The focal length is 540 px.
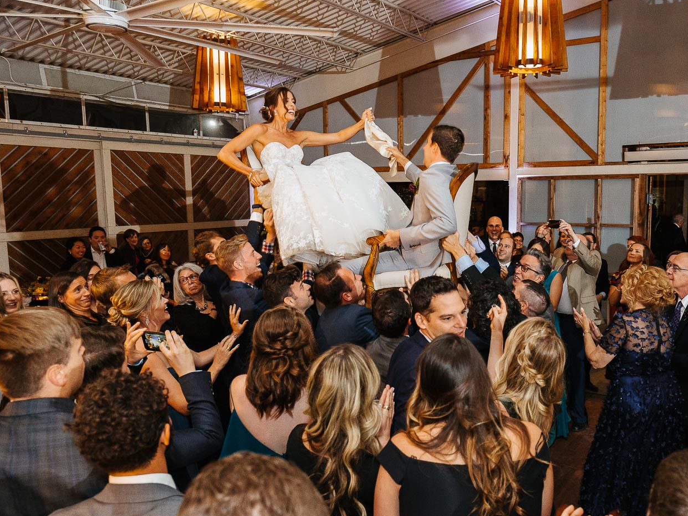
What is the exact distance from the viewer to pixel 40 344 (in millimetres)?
1675

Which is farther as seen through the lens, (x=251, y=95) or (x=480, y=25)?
(x=251, y=95)

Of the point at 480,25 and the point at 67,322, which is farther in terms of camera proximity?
the point at 480,25

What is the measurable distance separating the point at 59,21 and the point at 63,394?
7.19 metres

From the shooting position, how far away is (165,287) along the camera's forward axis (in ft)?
21.3

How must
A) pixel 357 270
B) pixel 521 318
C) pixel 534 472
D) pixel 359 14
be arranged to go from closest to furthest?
pixel 534 472 < pixel 521 318 < pixel 357 270 < pixel 359 14

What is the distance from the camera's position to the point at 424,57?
10102 mm

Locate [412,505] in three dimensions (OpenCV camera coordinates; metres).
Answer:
(0.20, 0.72, 1.57)

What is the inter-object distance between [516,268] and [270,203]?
2000 mm

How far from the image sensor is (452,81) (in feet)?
32.4

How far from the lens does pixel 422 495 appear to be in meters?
1.55

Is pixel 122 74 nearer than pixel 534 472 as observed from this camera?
No

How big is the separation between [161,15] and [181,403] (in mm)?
7486

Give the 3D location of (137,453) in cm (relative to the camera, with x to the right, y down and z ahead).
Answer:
(-50, 48, 134)

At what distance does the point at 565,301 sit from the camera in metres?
4.61

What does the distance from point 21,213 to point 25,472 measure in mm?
8679

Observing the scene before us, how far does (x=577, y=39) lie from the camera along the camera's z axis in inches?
340

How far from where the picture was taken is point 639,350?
2.66 meters

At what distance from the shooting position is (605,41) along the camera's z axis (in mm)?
8355

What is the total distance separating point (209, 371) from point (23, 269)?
308 inches

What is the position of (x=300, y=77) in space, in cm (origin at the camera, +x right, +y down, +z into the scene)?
(-91, -382, 1150)

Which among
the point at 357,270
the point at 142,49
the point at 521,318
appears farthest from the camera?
the point at 142,49

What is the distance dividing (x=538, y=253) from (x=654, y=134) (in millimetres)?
5237
